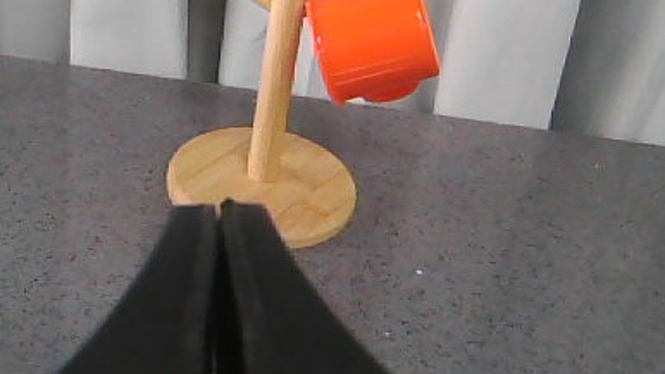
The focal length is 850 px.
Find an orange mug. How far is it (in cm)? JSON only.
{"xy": [371, 30], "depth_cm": 50.1}
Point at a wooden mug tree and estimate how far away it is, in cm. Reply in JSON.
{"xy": [261, 162], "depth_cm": 57.4}
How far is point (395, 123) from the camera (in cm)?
68.9
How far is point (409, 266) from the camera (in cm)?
53.3
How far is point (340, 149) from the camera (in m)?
0.647
